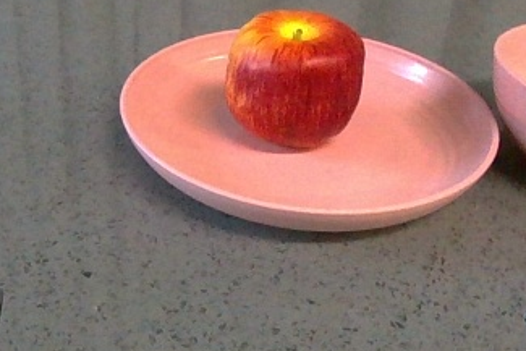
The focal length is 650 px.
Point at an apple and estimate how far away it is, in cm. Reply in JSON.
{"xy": [293, 62], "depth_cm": 30.7}
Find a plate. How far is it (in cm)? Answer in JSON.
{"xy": [418, 143], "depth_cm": 35.1}
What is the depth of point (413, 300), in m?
0.258
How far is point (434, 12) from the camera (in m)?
0.562
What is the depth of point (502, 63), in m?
0.323
